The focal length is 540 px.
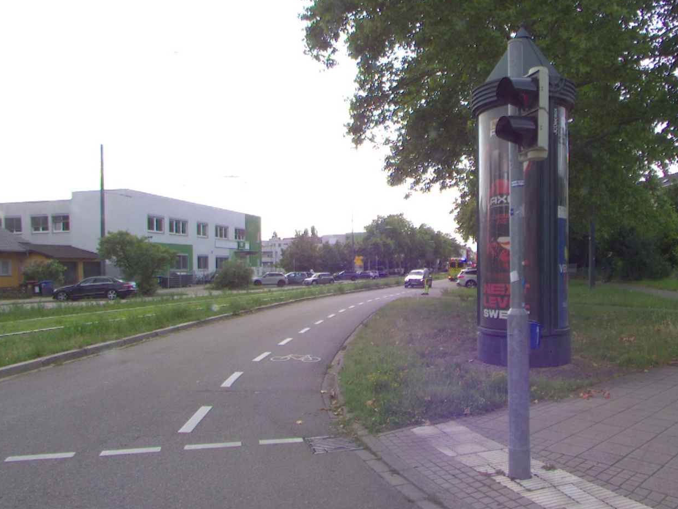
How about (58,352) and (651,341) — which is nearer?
(58,352)

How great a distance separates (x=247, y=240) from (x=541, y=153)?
74748 millimetres

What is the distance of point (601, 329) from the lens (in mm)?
12538

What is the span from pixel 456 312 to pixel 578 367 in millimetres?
7554

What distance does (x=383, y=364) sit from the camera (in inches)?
311

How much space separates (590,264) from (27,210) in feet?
176

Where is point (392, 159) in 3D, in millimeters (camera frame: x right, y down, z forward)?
(2165, -3625, 21624)

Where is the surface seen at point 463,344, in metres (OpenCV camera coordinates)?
(2.49, 1.73, 10.53)

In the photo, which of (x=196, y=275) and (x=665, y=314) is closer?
(x=665, y=314)

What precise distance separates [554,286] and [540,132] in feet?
15.8

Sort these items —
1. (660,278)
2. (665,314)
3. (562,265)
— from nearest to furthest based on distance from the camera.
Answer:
(562,265), (665,314), (660,278)

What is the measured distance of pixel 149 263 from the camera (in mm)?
40408

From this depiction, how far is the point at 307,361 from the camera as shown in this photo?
9205 mm

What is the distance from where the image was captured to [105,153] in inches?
1725

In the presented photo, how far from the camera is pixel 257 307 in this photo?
19784mm

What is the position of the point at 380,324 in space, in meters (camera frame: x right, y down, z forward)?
(1.09, 1.73, 13.82)

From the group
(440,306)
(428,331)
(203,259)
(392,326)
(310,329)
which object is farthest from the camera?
(203,259)

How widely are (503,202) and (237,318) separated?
10360 millimetres

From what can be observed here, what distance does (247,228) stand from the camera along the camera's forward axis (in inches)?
3044

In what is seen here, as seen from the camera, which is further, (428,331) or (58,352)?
(428,331)

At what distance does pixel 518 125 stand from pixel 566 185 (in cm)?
526

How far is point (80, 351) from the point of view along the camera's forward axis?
973cm

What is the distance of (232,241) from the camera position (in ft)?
240
